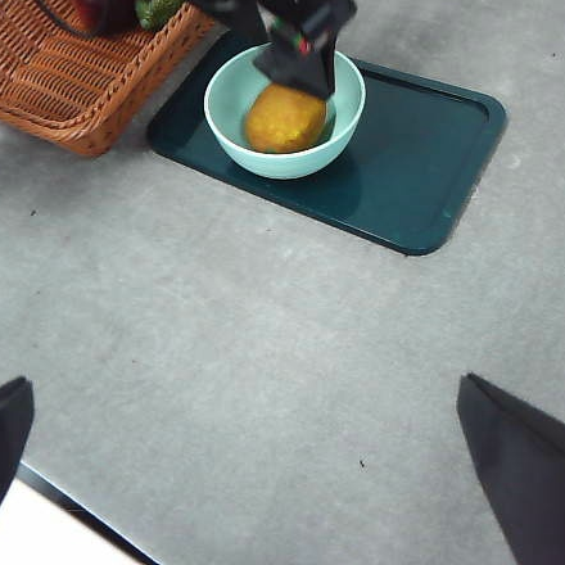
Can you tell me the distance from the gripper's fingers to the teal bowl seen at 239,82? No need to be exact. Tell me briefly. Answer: Estimated at 0.38 metres.
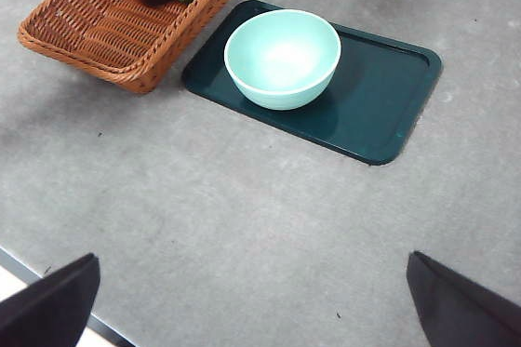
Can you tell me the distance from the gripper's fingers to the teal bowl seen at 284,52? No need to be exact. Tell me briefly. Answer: Estimated at 0.40 metres.
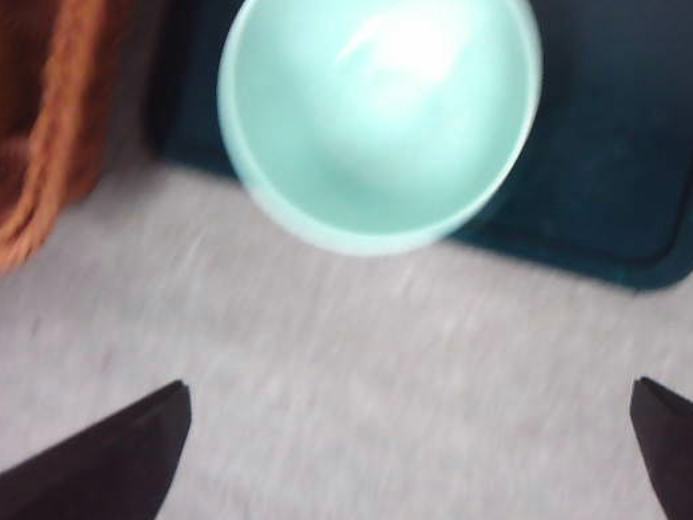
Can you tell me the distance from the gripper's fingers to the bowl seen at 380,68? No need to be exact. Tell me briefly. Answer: Estimated at 0.19 metres.
